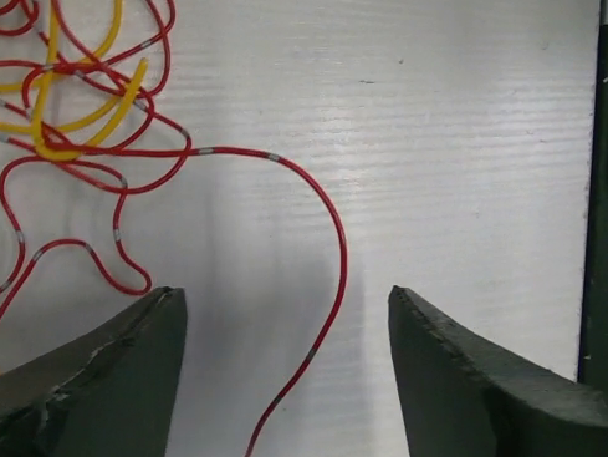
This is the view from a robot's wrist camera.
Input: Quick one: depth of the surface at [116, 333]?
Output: About 4.1in.
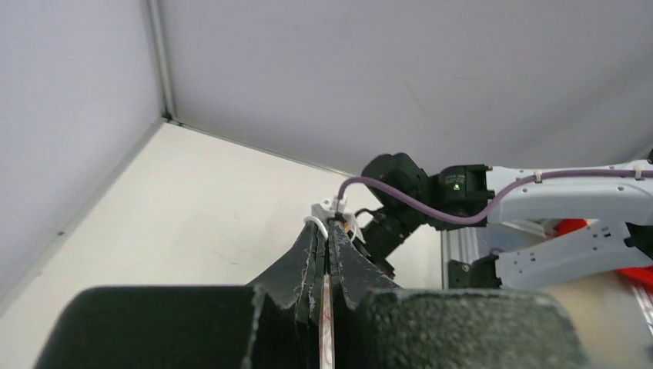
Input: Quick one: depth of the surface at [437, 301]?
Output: About 1.3in.
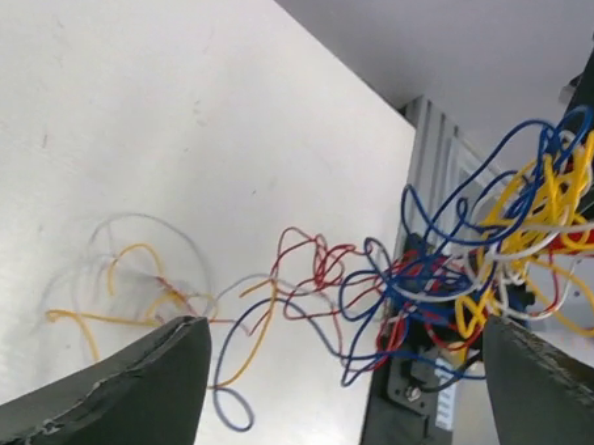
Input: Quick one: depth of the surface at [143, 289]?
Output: About 16.8in.
